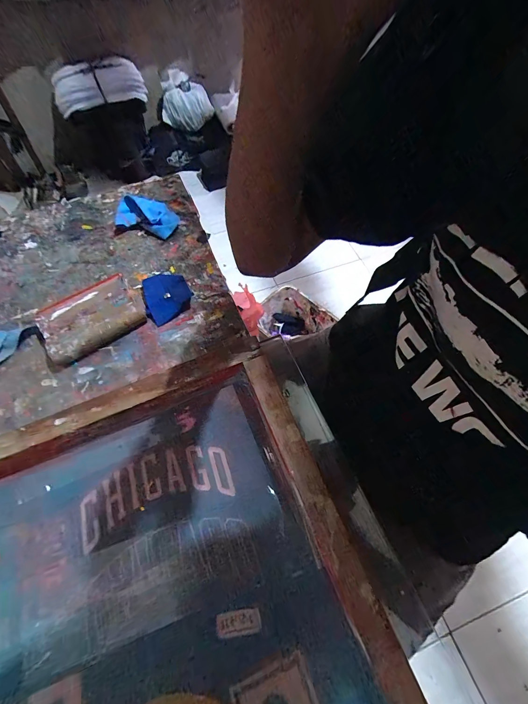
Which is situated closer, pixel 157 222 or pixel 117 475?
pixel 117 475

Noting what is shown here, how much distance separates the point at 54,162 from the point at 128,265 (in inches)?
71.11

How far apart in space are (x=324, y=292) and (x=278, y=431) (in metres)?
0.61

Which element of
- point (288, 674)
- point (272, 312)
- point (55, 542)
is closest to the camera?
point (288, 674)

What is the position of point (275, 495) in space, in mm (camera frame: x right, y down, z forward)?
(12, 153, 324)

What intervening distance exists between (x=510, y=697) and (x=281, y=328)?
1.08 metres

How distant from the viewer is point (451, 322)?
24.7cm

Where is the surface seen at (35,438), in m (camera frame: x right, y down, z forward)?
(-0.248, 0.094, 0.331)

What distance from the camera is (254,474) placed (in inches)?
13.16

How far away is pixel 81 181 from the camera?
150.6 centimetres

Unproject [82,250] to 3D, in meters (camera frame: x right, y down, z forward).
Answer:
(-0.306, -0.170, 0.513)

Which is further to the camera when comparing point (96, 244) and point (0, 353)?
point (96, 244)

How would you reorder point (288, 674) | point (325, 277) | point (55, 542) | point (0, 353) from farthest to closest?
point (325, 277) → point (0, 353) → point (55, 542) → point (288, 674)

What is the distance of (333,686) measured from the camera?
256mm

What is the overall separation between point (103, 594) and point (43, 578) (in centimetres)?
6.4

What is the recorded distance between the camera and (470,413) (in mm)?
271

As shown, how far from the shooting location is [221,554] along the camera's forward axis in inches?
12.06

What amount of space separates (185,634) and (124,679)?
2.28 inches

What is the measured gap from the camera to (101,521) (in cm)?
32.2

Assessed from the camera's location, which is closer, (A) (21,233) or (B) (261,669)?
(B) (261,669)

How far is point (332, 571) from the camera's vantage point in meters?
0.27

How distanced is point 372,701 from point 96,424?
35.4 centimetres

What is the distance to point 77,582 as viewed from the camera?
11.71 inches
